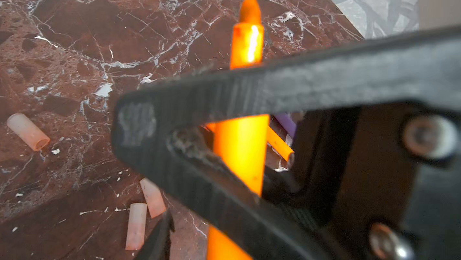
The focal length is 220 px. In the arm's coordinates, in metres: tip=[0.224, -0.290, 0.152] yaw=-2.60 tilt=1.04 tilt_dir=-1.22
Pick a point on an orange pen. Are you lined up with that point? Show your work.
Orange pen: at (241, 149)
Going straight down, the gripper lands at: (162, 241)
Offset right in the picture ≈ -0.007 m (measured in the arm's xy plane; from this camera angle, the point appears right of the landing spot)
Offset up in the picture ≈ 0.017 m
Picture right, in the arm's axes = (cos(yaw), sin(yaw)) = (cos(-2.60), sin(-2.60)) = (-0.857, -0.516)
Picture up, in the arm's axes = (-sin(yaw), cos(yaw)) = (0.516, -0.857)
Move = offset right * picture right + offset up * picture up = -0.007 * (-0.857, -0.516) + 0.017 * (0.516, -0.857) = (0.015, -0.011) m
New position = tip + move = (0.224, -0.290) + (0.015, -0.011) = (0.239, -0.301) m
Length of the move = sqrt(0.015^2 + (-0.011)^2) = 0.019 m
Lined up (within 0.02 m)? 0.019 < 0.02, so yes
